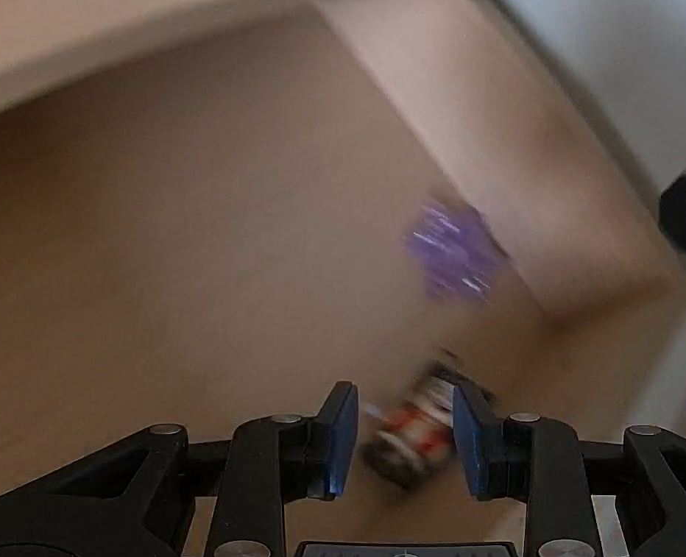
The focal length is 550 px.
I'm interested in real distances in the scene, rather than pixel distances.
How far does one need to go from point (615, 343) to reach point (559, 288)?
0.060 metres

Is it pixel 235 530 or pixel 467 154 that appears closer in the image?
pixel 235 530

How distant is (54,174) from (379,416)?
0.661ft

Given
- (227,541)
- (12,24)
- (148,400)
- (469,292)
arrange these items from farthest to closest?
(469,292)
(148,400)
(12,24)
(227,541)

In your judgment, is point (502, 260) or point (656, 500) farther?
point (502, 260)

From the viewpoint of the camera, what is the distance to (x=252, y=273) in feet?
0.874

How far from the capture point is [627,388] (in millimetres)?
234

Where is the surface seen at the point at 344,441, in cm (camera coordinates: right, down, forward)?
(0.0, 3.4, 11.2)

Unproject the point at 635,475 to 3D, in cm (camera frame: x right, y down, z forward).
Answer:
(4.9, 3.4, 7.9)

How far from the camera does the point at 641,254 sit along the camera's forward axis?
0.885 ft

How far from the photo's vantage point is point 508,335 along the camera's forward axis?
1.036 feet

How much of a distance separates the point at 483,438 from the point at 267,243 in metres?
0.187

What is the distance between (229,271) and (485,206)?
0.161 meters

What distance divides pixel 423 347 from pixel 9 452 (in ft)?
0.706

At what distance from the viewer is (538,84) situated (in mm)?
262

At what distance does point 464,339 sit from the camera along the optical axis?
304 millimetres

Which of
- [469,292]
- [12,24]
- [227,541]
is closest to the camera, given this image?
[227,541]

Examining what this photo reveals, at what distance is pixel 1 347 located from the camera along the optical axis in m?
0.205

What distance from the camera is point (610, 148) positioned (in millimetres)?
284

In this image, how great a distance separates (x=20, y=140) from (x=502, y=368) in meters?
0.291

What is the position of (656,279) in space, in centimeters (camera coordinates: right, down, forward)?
(17.4, 0.0, 26.9)

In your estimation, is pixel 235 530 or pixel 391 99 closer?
pixel 235 530

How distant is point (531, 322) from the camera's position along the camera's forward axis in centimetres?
32.4
